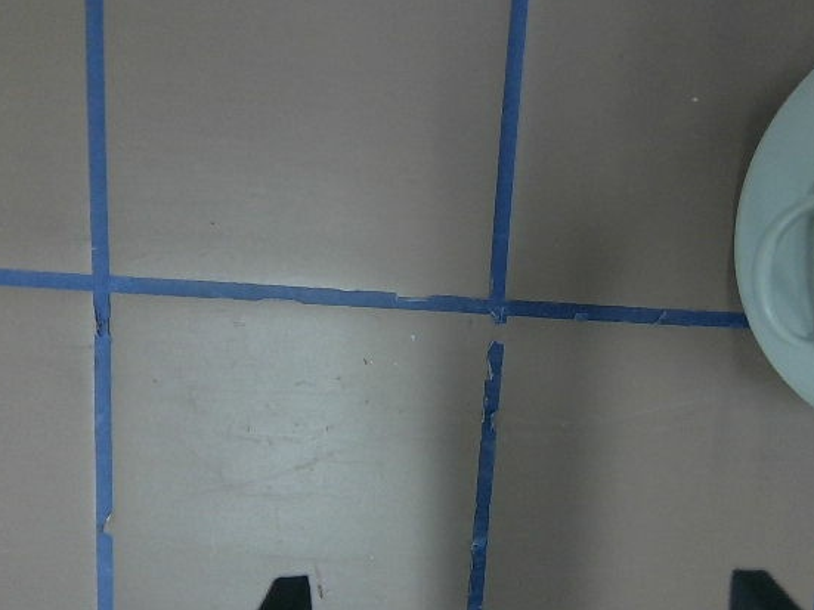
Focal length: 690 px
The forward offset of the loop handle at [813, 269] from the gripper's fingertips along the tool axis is 16.4 cm.
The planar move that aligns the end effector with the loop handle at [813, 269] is 14.7 cm right and 7.4 cm up.
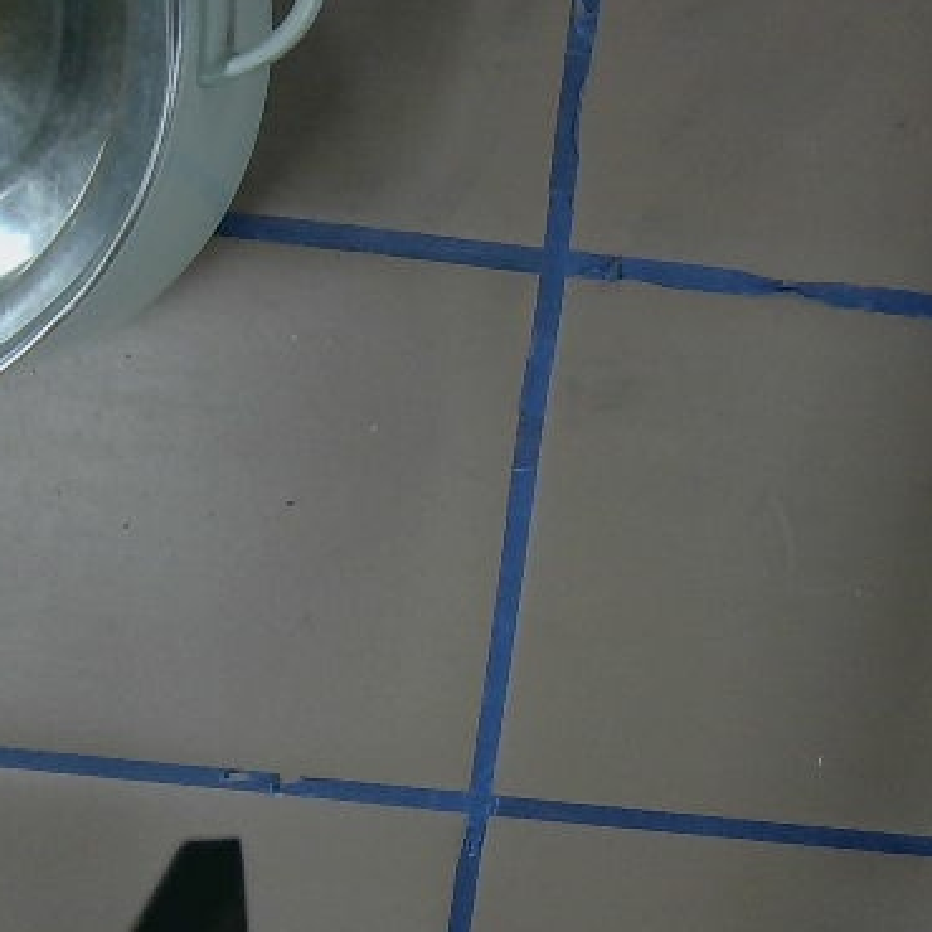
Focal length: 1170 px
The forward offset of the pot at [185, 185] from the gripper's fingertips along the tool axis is 20.2 cm.
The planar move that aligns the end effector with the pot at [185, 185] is 10.8 cm left and 11.1 cm up.
